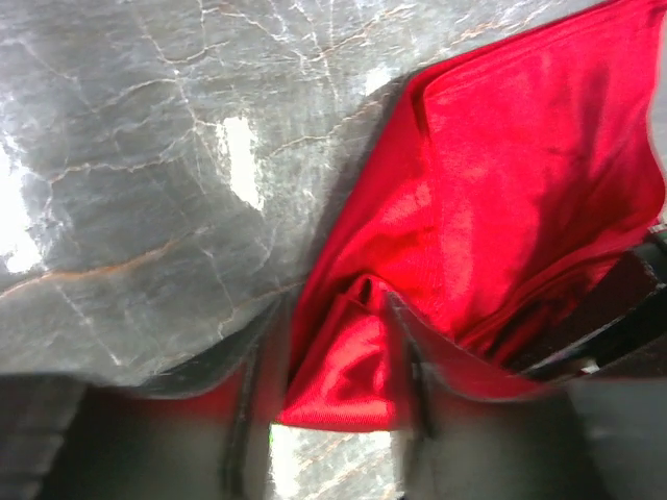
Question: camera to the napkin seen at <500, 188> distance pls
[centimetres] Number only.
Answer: 19.6

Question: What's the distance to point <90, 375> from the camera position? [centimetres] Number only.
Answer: 12.5

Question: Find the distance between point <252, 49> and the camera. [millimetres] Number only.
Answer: 119

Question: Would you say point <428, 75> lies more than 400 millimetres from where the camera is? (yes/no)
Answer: no

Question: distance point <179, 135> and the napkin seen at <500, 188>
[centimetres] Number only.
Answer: 14.7

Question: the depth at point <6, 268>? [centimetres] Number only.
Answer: 10.5

